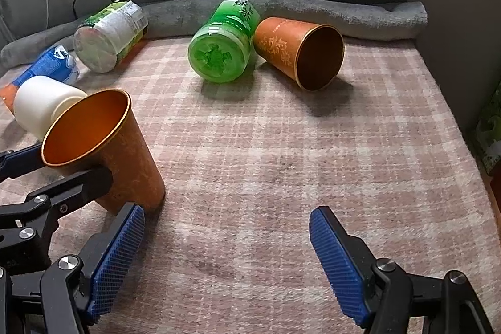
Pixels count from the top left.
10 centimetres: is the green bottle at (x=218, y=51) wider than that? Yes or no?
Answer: No.
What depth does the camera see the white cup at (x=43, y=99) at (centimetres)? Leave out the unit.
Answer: 23.1
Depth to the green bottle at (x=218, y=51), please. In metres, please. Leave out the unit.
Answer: 0.273
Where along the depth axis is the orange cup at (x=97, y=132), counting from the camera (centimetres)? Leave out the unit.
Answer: 19.8
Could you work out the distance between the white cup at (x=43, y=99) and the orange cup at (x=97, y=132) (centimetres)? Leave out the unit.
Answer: 9.5
